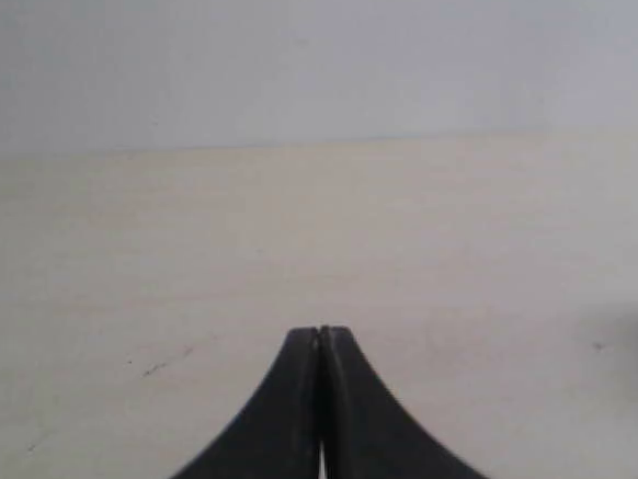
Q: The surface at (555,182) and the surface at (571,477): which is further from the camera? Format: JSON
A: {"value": "surface at (555,182)"}
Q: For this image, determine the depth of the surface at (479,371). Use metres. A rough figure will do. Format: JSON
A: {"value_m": 0.37}
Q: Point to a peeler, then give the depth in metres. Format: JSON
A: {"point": null, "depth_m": null}
